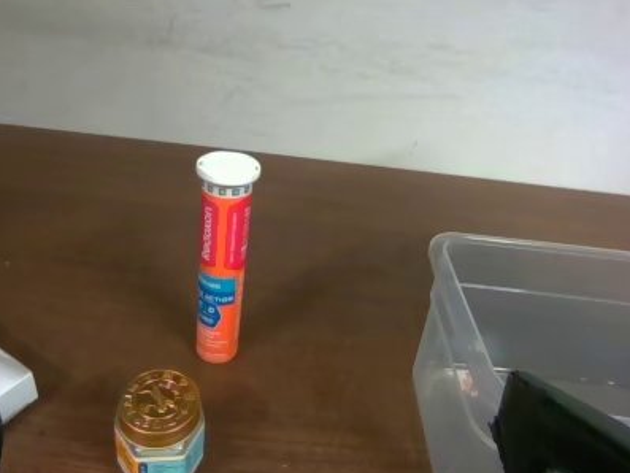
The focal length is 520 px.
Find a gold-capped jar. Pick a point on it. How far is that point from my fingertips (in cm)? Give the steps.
Where the fingertips would meet: at (249, 402), depth ≈ 9.5 cm
Gold-capped jar: at (159, 416), depth ≈ 23.6 cm
Forward = object depth - fingertip depth = 23.6 - 9.5 = 14.1 cm
Right of the fingertips ≈ -4.3 cm
Down from the fingertips ≈ 5.7 cm
Distance = √(forward² + right² + down²) = √(14.1² + (-4.3)² + 5.7²) = 15.8 cm
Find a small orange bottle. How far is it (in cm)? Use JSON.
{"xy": [226, 169], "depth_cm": 27.7}
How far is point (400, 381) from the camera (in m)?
0.333
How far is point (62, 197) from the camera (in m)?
0.504
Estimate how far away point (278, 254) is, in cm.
44.9
